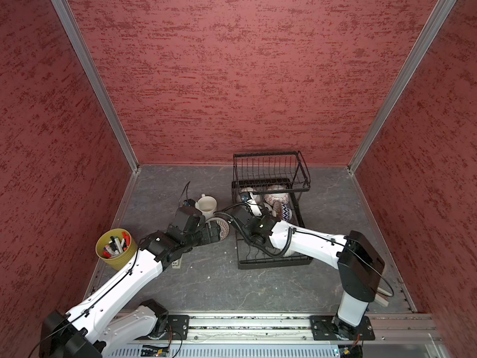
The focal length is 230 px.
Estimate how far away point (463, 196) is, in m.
0.670
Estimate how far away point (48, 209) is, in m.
0.689
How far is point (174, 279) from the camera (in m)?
0.860
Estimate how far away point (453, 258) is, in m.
0.699
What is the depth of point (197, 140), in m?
1.143
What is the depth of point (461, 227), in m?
0.674
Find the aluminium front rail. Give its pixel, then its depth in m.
(386, 328), 0.766 m
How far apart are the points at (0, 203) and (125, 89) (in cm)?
60.8
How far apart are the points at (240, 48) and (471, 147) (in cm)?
77.6
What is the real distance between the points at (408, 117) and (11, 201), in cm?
131.7
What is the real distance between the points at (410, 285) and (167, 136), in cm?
121.6
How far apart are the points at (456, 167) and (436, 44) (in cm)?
42.7
